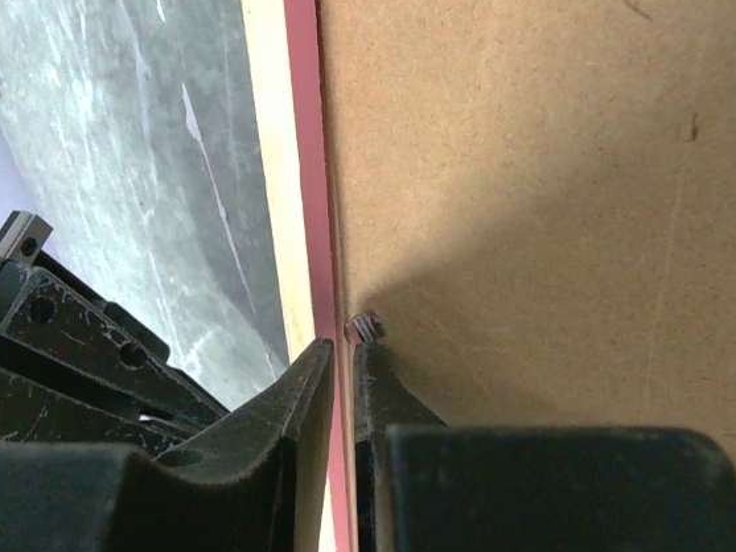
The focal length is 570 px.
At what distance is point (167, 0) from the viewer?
182mm

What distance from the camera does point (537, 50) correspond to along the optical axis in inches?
3.08

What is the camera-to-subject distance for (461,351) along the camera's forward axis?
0.401 feet

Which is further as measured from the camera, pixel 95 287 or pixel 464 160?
pixel 95 287

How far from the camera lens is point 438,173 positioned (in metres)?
0.104

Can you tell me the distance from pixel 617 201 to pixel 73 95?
319mm

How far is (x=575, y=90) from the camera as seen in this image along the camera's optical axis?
0.077 m

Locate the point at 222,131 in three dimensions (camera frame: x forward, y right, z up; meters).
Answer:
(0.191, -0.049, 0.048)

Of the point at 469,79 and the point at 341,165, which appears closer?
the point at 469,79

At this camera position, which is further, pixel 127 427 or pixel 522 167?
pixel 127 427

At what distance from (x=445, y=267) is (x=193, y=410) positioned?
0.403ft

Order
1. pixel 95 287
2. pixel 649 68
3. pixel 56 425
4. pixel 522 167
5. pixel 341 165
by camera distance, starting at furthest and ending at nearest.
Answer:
pixel 95 287 → pixel 56 425 → pixel 341 165 → pixel 522 167 → pixel 649 68

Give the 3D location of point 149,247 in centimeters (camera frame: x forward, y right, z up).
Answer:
(32.5, -12.4, 1.6)

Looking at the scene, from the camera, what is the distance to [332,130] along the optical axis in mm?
123

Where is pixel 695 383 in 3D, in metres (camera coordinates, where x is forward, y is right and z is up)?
(0.081, 0.047, -0.015)

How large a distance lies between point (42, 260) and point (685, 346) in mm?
194

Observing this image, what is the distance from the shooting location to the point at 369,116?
112 millimetres

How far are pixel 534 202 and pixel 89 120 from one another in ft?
0.967

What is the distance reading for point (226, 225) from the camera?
8.83 inches

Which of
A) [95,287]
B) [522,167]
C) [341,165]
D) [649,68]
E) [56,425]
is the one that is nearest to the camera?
[649,68]

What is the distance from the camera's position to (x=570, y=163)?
0.082m

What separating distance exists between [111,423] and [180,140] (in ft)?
0.356

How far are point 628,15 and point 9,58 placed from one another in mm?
454
